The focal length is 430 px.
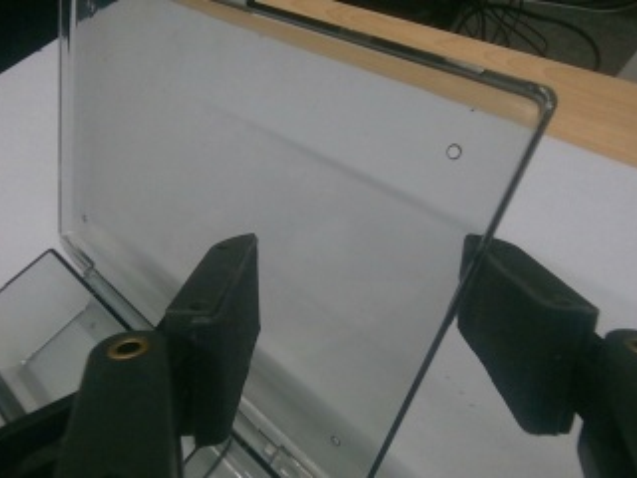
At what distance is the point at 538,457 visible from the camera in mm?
167

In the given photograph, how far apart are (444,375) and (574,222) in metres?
0.108

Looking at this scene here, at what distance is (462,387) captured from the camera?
0.186 m

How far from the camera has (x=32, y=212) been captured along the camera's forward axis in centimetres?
29.2

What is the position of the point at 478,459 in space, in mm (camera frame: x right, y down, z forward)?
(63, 86, 169)

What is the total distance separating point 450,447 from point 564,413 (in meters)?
0.112

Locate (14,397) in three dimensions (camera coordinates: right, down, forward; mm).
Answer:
(-149, 78, 209)

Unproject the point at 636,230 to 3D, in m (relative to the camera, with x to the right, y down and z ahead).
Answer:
(0.157, -0.004, 0.214)

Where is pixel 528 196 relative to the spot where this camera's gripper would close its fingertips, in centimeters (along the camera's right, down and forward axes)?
(10.6, -3.0, 12.3)

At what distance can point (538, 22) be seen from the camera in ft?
4.745

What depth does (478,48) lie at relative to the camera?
13.64 inches

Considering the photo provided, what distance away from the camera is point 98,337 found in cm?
22.5

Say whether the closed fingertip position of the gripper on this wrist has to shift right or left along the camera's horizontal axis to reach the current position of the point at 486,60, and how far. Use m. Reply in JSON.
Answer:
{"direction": "right", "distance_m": 0.123}

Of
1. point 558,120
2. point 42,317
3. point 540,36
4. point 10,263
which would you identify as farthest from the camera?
point 540,36

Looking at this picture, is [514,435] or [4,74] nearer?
[514,435]

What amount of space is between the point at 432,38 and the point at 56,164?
315 millimetres

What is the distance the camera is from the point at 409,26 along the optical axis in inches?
14.91

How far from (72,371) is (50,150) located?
0.194 m

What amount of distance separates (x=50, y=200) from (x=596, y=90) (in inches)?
15.22

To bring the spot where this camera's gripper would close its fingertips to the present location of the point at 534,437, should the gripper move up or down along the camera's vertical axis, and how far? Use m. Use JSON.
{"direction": "down", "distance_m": 0.072}

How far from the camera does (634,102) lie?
0.950 ft

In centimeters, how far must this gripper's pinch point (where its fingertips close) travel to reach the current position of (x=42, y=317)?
18.8

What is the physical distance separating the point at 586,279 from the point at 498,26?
5.054 ft

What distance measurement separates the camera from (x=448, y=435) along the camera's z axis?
0.577 ft

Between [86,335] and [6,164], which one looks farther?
[6,164]

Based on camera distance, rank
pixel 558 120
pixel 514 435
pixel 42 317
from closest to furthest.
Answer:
pixel 514 435, pixel 42 317, pixel 558 120
